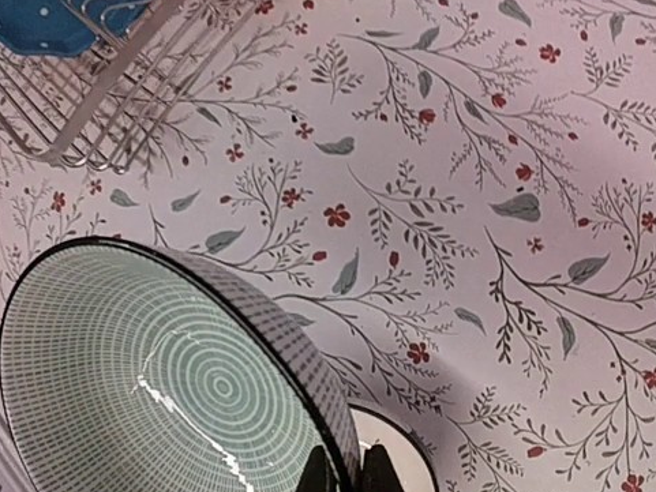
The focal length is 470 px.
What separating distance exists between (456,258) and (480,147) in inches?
3.05

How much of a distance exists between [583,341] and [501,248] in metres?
0.082

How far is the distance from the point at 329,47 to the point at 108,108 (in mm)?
205

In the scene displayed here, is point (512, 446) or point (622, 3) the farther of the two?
point (622, 3)

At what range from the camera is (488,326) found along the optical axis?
0.911 feet

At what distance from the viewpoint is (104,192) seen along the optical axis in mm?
358

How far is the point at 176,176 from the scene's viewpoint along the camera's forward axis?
34.4 cm

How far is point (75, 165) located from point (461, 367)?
11.08 inches

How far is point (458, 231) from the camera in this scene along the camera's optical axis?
292mm

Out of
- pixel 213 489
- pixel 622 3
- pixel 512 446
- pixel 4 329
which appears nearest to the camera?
pixel 4 329

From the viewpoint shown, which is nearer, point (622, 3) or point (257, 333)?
point (257, 333)

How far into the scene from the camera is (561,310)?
0.882 ft

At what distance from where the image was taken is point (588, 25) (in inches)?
11.61

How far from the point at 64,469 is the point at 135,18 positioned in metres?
0.400

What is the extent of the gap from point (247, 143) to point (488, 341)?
0.218 m

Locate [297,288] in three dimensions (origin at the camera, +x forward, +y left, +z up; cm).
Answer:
(30.8, 2.0, -2.8)

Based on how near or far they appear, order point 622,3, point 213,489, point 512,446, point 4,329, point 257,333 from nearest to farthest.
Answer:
point 257,333 → point 4,329 → point 213,489 → point 512,446 → point 622,3

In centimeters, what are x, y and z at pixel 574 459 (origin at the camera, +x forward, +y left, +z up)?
(24.9, -15.7, -14.0)

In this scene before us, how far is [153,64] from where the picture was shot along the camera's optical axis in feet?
1.217

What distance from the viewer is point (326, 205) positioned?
1.031 feet

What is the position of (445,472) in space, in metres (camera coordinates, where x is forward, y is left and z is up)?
(0.267, -0.073, -0.145)

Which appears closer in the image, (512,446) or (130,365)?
(130,365)

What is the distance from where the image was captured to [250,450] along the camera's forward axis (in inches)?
5.26
